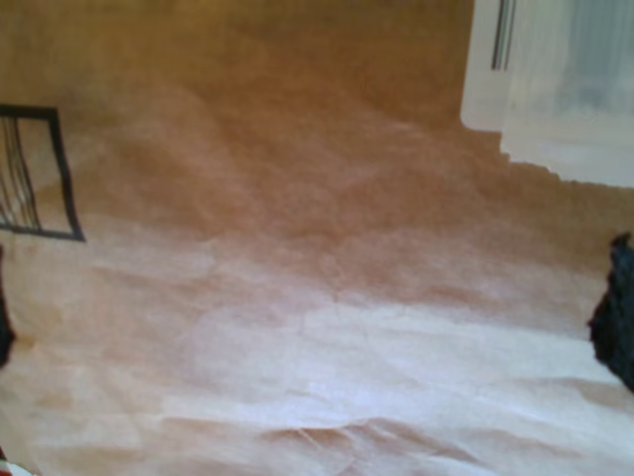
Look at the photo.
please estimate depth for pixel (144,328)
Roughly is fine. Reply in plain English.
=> From where the picture was taken, pixel (144,328) is about 19 cm away.
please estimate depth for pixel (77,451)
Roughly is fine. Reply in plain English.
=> From where the picture was taken, pixel (77,451) is about 28 cm away.
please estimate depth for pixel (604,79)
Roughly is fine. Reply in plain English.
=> From where the picture was taken, pixel (604,79) is about 11 cm away.
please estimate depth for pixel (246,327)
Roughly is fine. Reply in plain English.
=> From where the picture was taken, pixel (246,327) is about 17 cm away.
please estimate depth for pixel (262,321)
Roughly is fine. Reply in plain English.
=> From where the picture was taken, pixel (262,321) is about 17 cm away.
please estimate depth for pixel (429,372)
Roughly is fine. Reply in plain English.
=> From where the picture was taken, pixel (429,372) is about 17 cm away.
